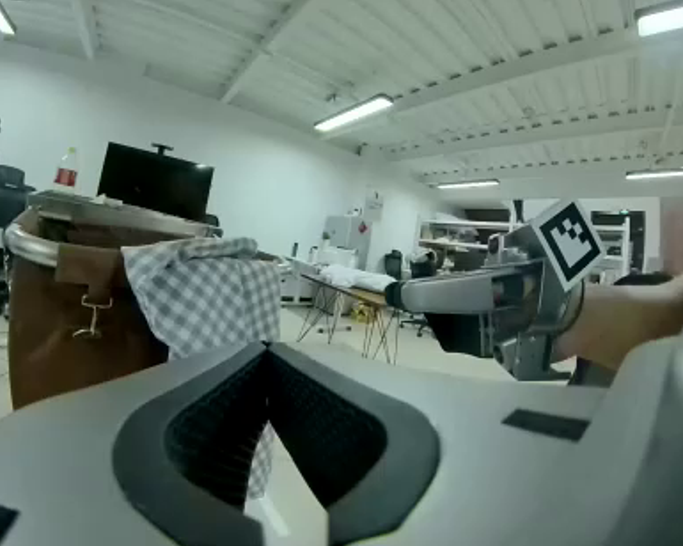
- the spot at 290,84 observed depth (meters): 2.67
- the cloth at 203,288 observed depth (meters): 0.28
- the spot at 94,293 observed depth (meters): 0.20
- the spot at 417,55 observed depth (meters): 2.10
